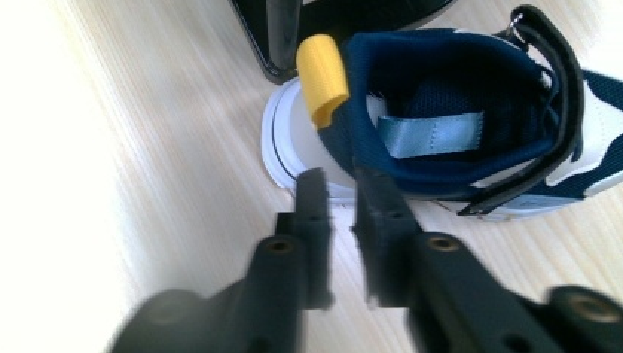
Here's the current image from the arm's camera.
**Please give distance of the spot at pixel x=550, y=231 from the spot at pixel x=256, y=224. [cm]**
19.2 centimeters.

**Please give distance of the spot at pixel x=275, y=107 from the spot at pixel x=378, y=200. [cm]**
12.9 centimeters.

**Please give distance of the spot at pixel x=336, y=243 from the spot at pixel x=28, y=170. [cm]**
19.0 centimeters.

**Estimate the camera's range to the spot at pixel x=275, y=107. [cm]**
19.8 centimeters.

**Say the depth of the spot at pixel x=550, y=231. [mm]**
211 millimeters.

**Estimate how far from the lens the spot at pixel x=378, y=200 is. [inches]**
3.4 inches.

